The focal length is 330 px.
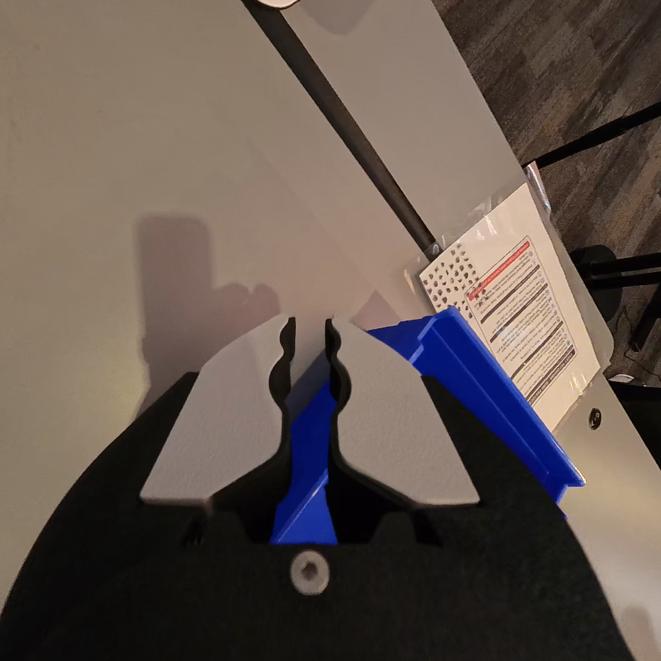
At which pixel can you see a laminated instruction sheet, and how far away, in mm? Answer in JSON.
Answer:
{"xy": [513, 318], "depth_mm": 399}

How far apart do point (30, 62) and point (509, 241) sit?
0.44 metres

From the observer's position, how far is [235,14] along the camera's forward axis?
25.6 cm

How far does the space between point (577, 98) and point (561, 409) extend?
6.368ft

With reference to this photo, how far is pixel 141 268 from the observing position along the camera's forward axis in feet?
0.74

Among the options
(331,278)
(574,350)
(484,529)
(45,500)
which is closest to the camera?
(484,529)

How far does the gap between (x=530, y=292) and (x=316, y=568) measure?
0.44 metres

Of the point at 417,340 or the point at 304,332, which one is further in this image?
the point at 304,332

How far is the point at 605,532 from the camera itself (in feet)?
1.81

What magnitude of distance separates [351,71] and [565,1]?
7.001 feet

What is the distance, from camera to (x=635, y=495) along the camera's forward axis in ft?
1.96

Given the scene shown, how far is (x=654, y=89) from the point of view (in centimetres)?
201.7

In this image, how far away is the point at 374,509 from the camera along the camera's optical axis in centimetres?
6.7

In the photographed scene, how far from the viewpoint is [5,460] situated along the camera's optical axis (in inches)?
7.46

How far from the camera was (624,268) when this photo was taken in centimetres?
62.1

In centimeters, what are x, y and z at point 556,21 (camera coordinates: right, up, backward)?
(100.8, 138.7, -161.8)

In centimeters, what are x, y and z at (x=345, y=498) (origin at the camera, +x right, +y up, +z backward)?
(0.3, -3.8, -7.2)

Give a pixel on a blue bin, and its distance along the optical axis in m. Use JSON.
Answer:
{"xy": [471, 381], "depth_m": 0.267}

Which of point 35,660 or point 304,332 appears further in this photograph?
point 304,332
